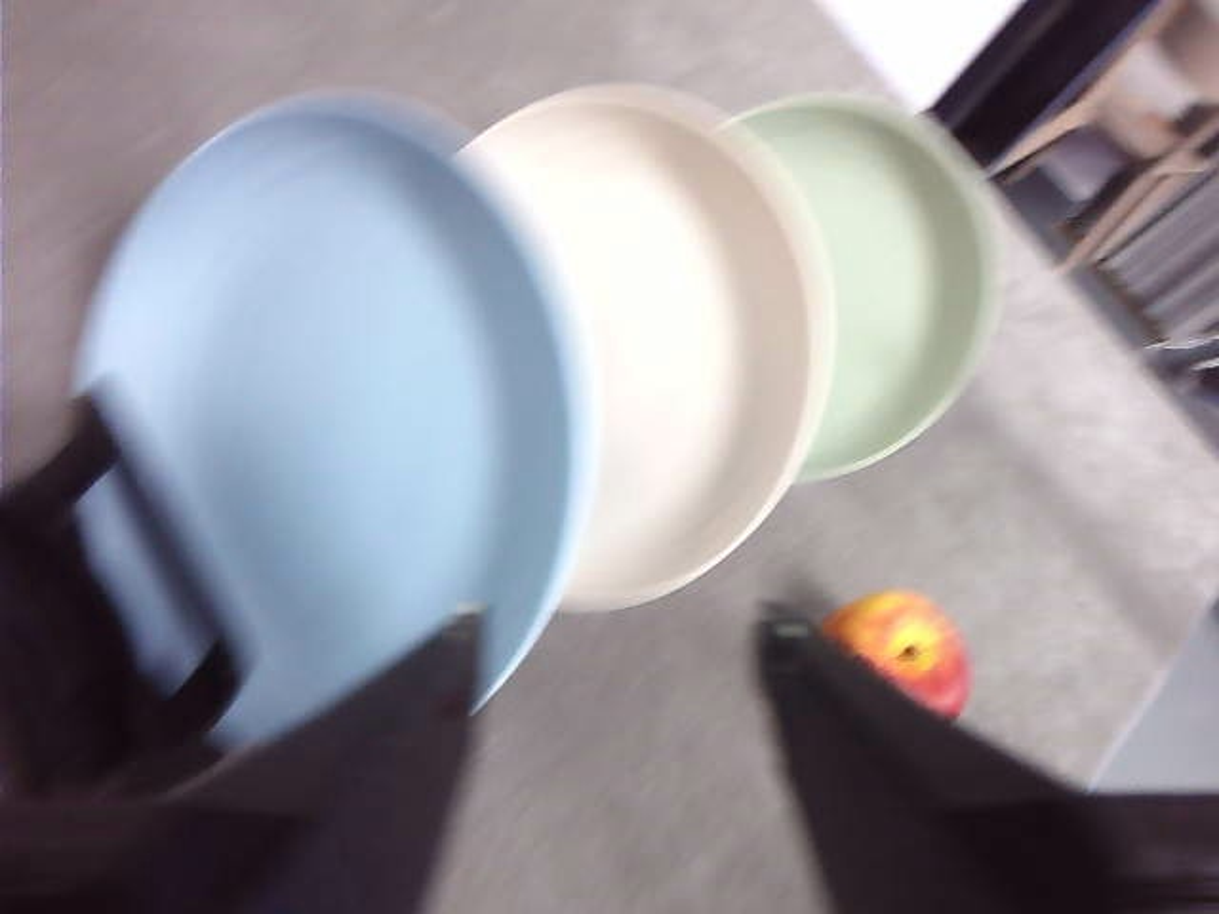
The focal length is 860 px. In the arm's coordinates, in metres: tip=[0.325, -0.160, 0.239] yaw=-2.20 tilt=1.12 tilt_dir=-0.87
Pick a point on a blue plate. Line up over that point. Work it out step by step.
Blue plate: at (326, 381)
Where the gripper would land: below the picture
Error right in the picture ≈ -0.053 m
Error up in the picture ≈ 0.142 m
Picture right, in the arm's axes = (cos(yaw), sin(yaw)) = (cos(-2.20), sin(-2.20)) = (-0.589, -0.808)
Picture up, in the arm's axes = (-sin(yaw), cos(yaw)) = (0.808, -0.589)
Move = error right * picture right + error up * picture up = -0.053 * (-0.589, -0.808) + 0.142 * (0.808, -0.589) = (0.146, -0.041) m
New position = tip + move = (0.325, -0.160) + (0.146, -0.041) = (0.471, -0.201) m
Distance to move = sqrt(0.146^2 + (-0.041)^2) = 0.152 m
Lined up to begin with (within 0.02 m)? 0.152 >= 0.02, so no
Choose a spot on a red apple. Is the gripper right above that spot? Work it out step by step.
Red apple: at (899, 646)
Where the gripper would land: below the picture
Error right in the picture ≈ 0.223 m
Error up in the picture ≈ 0.129 m
Picture right, in the arm's axes = (cos(yaw), sin(yaw)) = (cos(-2.20), sin(-2.20)) = (-0.589, -0.808)
Picture up, in the arm's axes = (-sin(yaw), cos(yaw)) = (0.808, -0.589)
Move = error right * picture right + error up * picture up = 0.223 * (-0.589, -0.808) + 0.129 * (0.808, -0.589) = (-0.027, -0.256) m
New position = tip + move = (0.325, -0.160) + (-0.027, -0.256) = (0.298, -0.416) m
Distance to move = sqrt((-0.027)^2 + (-0.256)^2) = 0.257 m
Lined up (within 0.02 m)? 0.257 >= 0.02, so no
